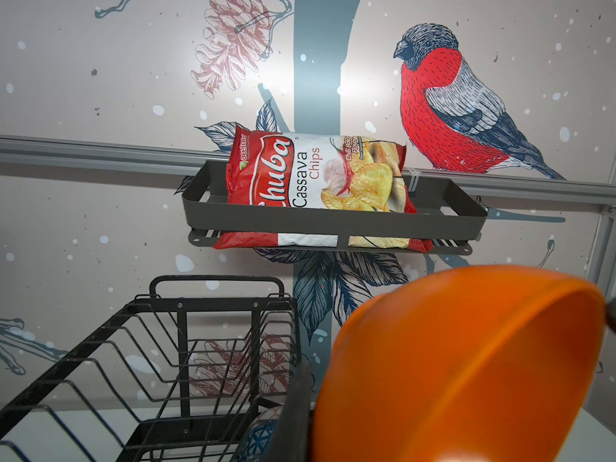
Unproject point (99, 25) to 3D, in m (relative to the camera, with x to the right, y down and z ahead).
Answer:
(-0.316, -0.293, 0.410)

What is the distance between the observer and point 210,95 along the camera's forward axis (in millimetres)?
444

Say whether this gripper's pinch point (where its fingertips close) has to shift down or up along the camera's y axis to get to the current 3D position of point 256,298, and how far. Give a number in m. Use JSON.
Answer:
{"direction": "down", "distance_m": 0.036}

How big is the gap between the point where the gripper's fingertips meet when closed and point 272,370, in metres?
0.508

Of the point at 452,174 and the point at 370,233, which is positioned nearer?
the point at 370,233

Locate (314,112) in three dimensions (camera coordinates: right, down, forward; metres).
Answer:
(0.013, -0.197, 0.460)

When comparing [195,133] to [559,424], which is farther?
[195,133]

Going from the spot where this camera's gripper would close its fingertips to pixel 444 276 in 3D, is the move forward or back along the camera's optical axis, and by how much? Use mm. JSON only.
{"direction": "back", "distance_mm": 26}

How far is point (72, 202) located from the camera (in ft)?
1.511

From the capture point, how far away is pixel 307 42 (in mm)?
437

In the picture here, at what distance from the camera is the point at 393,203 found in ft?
1.135

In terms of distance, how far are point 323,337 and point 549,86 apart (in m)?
0.635

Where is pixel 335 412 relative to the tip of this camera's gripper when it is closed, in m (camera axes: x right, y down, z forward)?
(0.001, -0.010, -0.035)

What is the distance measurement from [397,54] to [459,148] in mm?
200

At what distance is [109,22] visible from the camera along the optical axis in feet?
1.346

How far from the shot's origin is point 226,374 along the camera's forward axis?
534mm

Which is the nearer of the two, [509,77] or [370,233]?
[370,233]

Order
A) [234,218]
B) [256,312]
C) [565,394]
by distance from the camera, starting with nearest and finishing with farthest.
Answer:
1. [565,394]
2. [234,218]
3. [256,312]

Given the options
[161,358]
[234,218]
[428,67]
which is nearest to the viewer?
[234,218]

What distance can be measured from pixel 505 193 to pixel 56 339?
0.853 m

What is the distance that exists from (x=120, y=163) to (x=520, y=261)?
0.769 meters

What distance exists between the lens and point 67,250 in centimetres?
47.6

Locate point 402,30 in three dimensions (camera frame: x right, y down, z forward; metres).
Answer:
(0.166, -0.328, 0.438)

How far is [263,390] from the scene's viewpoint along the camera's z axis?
0.551 meters

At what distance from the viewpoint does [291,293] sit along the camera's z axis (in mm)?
524

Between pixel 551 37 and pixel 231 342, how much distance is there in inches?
31.90

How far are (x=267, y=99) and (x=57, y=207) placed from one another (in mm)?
390
